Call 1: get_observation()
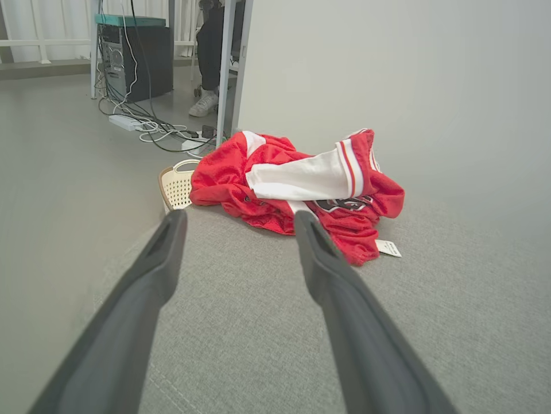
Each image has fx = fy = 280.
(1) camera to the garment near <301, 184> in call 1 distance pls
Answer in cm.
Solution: 32.1 cm.
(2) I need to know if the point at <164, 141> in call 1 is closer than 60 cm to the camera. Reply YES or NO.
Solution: NO.
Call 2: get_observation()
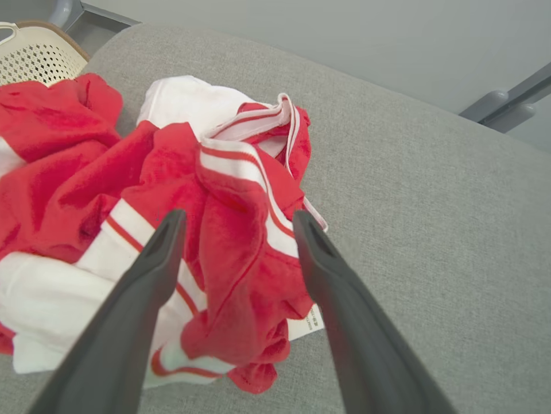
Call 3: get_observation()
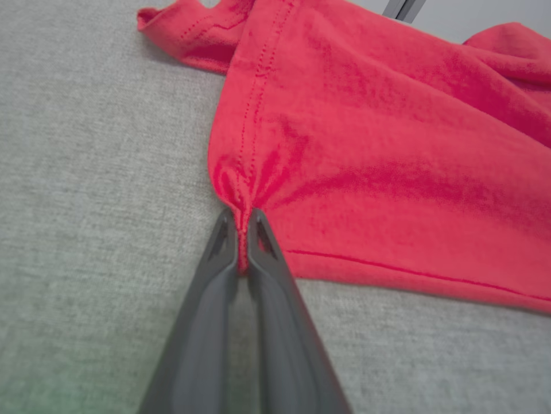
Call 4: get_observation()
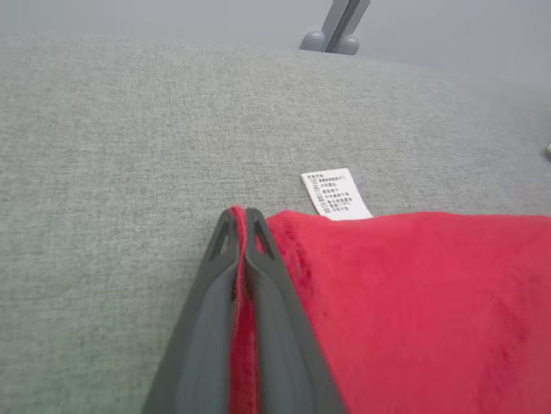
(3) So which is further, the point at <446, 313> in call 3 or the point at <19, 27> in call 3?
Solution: The point at <19, 27> in call 3.
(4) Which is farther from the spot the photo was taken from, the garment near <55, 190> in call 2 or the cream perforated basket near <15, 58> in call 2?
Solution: The cream perforated basket.
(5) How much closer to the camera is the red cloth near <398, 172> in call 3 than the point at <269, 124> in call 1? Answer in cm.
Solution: 85.6 cm.
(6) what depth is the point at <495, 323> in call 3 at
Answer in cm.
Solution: 10.5 cm.
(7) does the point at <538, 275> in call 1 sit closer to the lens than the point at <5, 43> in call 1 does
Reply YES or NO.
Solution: YES.
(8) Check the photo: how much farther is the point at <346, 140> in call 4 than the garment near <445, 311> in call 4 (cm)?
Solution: 4.4 cm.
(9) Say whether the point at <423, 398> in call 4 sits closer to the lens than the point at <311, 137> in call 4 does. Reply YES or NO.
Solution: YES.
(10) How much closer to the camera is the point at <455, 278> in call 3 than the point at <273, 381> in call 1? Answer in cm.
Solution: 10.9 cm.
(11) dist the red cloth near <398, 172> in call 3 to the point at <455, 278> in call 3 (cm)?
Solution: 4.5 cm.
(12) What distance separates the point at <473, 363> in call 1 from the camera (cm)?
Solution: 24.8 cm.
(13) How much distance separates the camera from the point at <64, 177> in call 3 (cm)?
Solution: 9.0 cm.
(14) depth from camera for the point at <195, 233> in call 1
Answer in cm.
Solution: 33.9 cm.
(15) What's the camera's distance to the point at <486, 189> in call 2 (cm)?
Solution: 30.3 cm.
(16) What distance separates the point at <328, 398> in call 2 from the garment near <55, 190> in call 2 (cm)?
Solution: 22.3 cm.
